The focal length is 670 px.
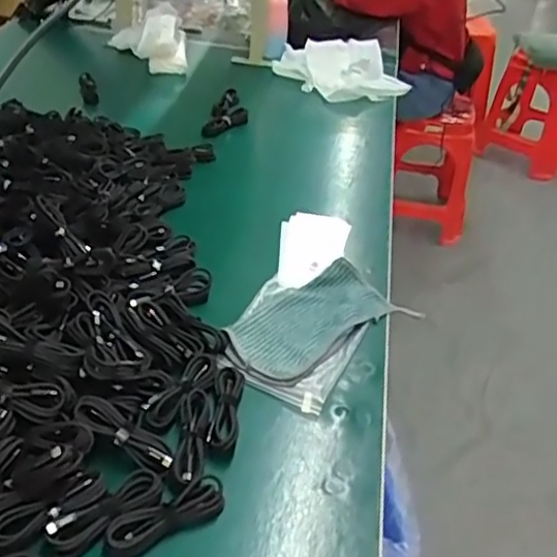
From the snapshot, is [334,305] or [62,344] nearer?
[62,344]

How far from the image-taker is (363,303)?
88.4 centimetres

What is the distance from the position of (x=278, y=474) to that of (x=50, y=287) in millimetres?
328

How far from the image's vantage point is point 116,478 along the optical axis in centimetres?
64.9

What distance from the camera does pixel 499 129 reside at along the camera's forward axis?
2.774m

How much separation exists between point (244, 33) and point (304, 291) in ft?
3.006

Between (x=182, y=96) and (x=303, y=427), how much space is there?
0.889 meters

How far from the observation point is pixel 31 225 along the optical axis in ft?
2.772

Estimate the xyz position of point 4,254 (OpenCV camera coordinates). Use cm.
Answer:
(-32.4, -2.8, 77.4)

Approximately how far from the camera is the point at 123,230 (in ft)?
2.938

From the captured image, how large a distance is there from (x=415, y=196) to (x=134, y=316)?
1776 mm

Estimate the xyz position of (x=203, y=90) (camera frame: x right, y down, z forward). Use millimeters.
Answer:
(-158, -396, 1384)

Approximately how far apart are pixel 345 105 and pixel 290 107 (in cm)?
11.4

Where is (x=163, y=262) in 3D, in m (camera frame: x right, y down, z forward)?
(-0.155, -0.021, 0.900)

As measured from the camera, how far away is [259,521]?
2.091 feet

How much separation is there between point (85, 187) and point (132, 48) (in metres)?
0.638

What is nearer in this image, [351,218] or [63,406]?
[63,406]

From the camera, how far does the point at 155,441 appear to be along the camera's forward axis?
664 millimetres

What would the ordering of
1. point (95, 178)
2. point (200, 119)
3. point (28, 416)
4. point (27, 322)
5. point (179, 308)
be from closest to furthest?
point (28, 416)
point (27, 322)
point (179, 308)
point (95, 178)
point (200, 119)

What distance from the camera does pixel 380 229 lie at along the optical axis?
3.384ft

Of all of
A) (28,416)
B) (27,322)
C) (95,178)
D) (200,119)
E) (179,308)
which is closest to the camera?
(28,416)

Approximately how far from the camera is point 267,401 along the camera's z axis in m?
0.752

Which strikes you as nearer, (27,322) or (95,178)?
(27,322)
